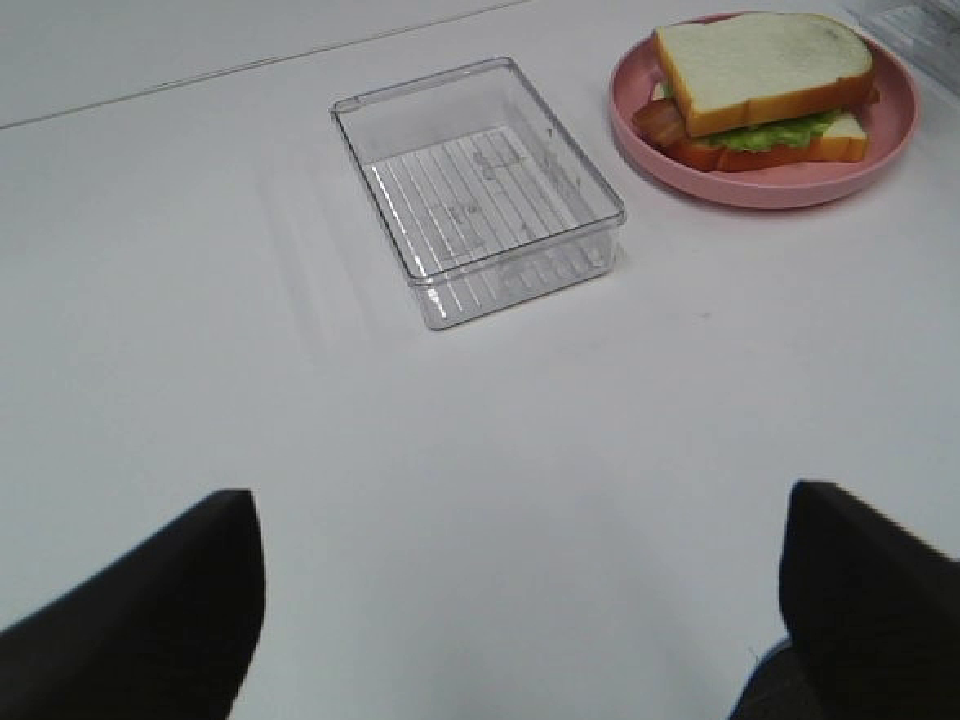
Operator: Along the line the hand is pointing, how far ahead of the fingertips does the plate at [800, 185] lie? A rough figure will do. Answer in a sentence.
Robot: For the fingertips to be even with the plate at [800, 185], the arm must advance 40 centimeters.
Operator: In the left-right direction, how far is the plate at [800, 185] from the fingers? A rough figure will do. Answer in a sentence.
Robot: I need to move sideways to line up with the plate at [800, 185], and the move is 18 centimeters to the right.
